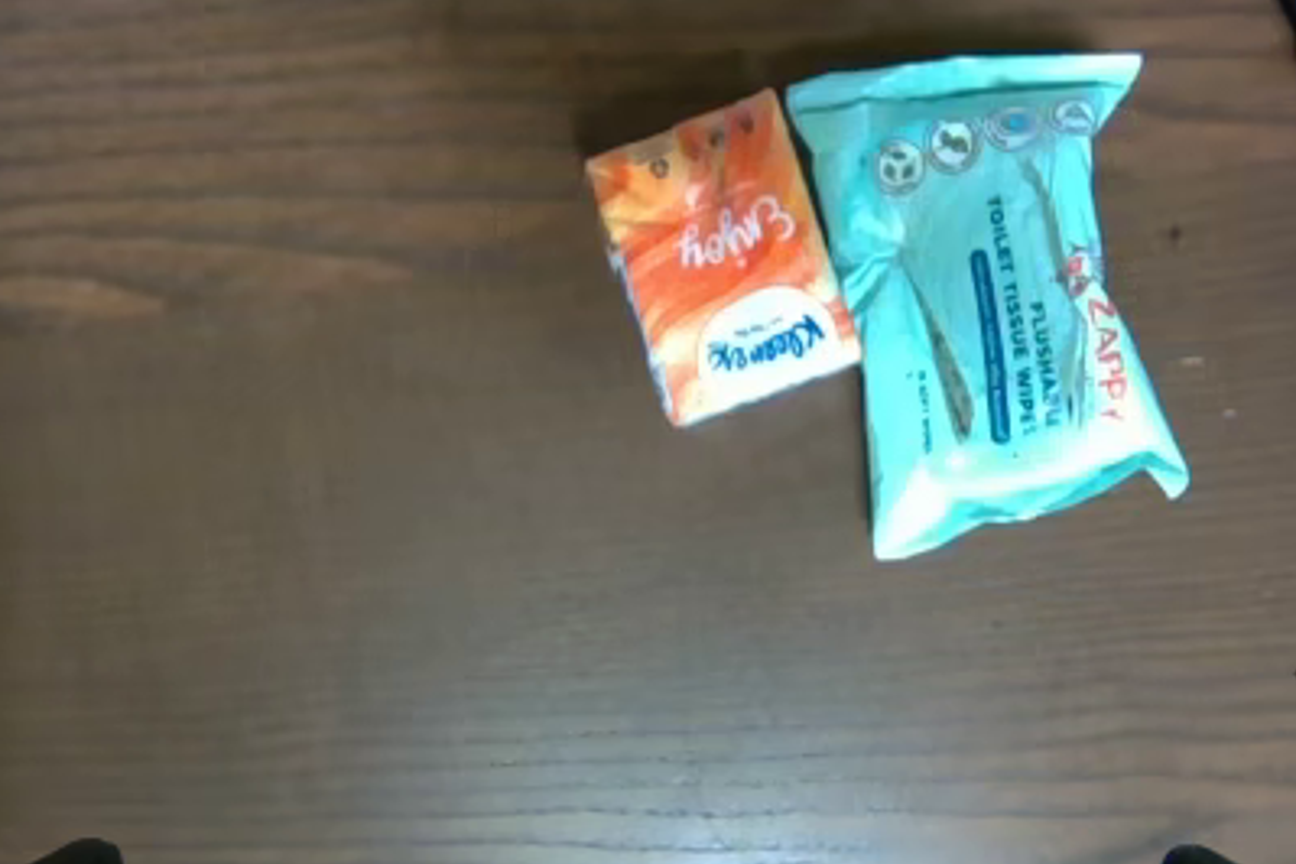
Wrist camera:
Q: Would you mind estimating how wide the orange packet is? (in inches)
A: 2.0 inches
